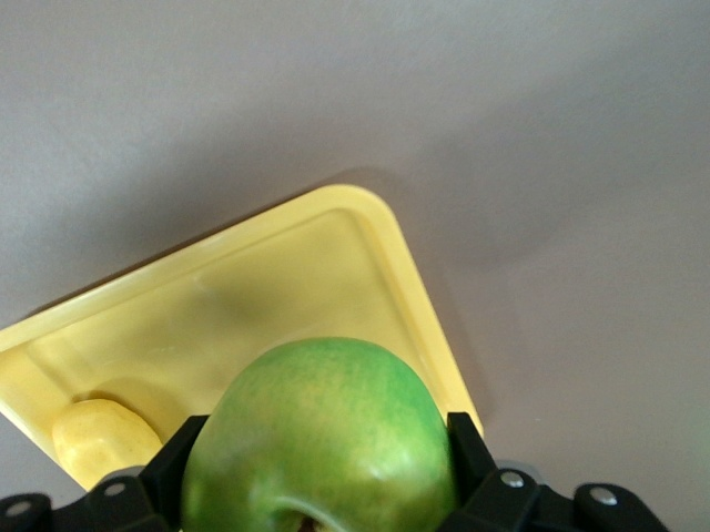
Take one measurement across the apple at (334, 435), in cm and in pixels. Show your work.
Physical size ≈ 7.4 cm
Edge pixels: (199, 435), (447, 435)
Size in pixels = 447 − 199 = 248 px
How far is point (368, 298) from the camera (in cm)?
31.3
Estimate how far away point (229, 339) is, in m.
0.327
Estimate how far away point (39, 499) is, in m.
0.102
